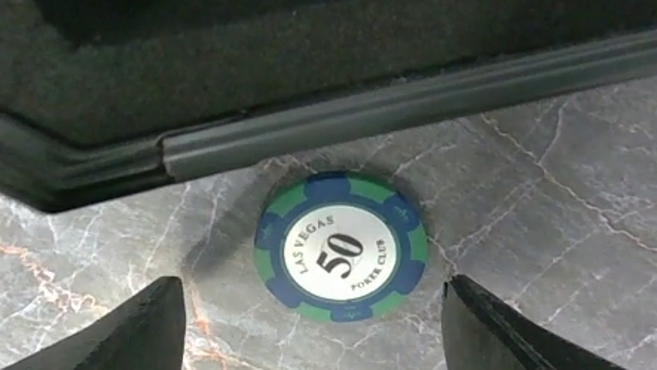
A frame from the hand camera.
the chip real width - 0.040 metres
